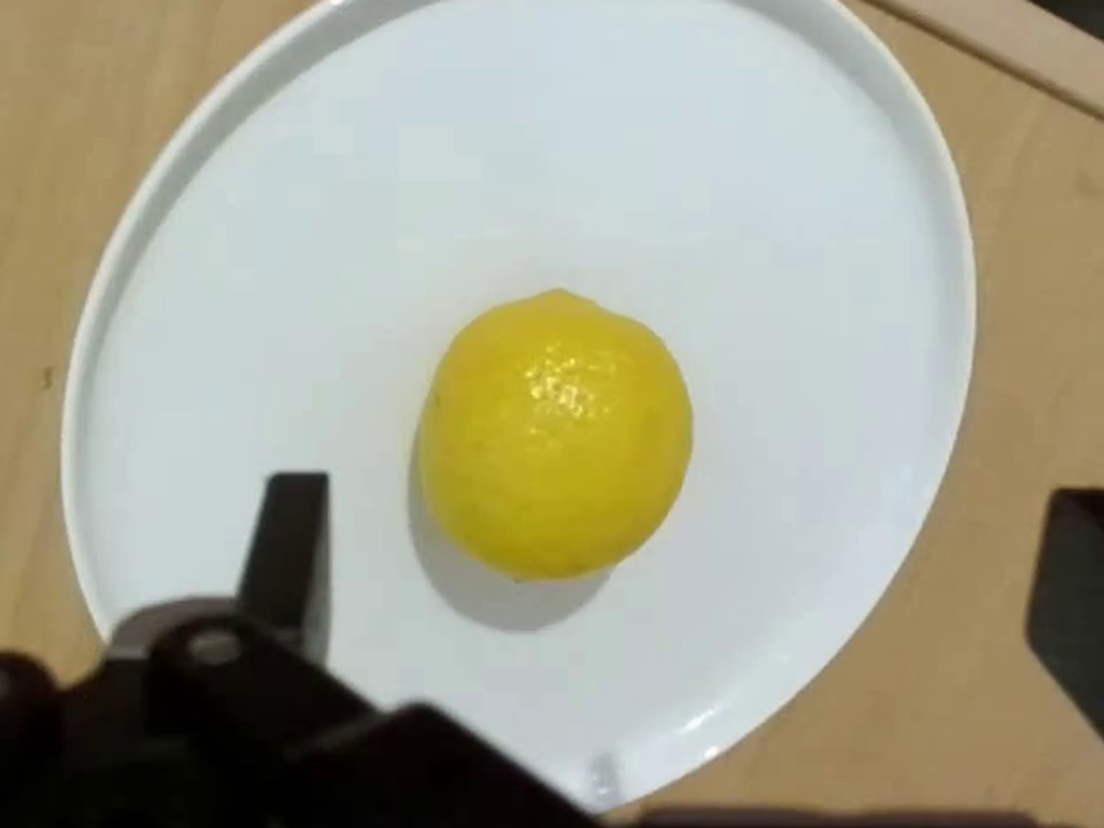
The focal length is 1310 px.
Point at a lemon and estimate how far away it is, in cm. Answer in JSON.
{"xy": [552, 440], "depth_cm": 30.7}
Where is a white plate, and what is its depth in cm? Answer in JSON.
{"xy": [584, 105], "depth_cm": 33.0}
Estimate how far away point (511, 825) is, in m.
0.09
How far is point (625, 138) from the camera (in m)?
0.34
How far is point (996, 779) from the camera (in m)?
0.50
